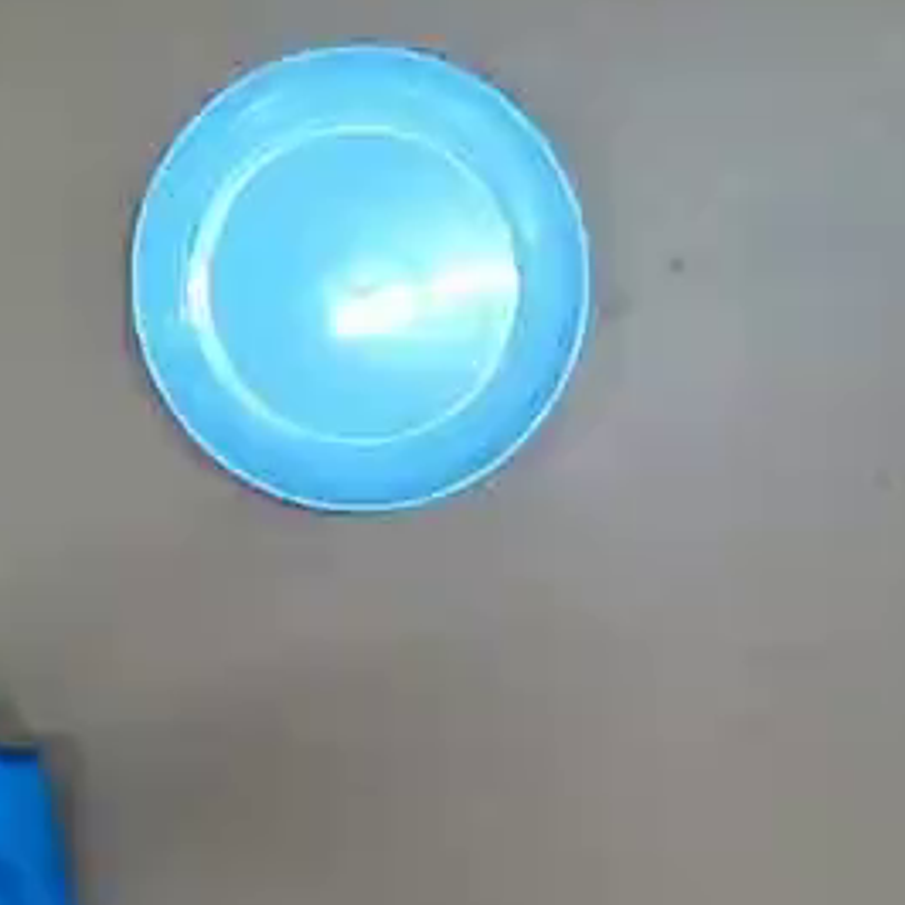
In this image, is the light-blue plastic plate near x=358, y=236 narrower than 40 centimeters?
a: No
b: Yes
-> b
